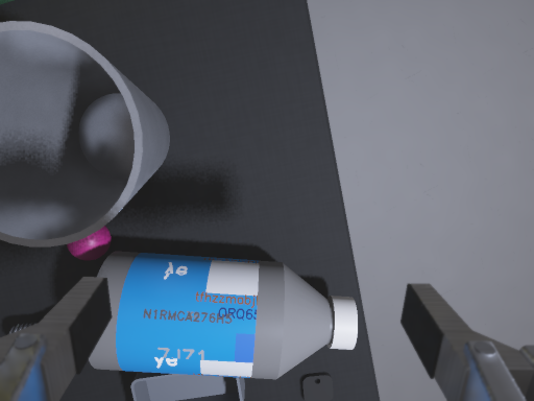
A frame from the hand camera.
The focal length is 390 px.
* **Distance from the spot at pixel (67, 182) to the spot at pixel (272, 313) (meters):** 0.130
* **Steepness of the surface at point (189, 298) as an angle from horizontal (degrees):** 39
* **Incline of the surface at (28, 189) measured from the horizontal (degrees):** 83
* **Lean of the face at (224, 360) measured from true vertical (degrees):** 73
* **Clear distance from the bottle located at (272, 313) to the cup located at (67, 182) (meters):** 0.032
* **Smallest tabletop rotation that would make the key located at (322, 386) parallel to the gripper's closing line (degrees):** 83
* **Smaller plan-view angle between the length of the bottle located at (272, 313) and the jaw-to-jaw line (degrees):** 3
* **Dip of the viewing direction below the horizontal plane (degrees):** 80
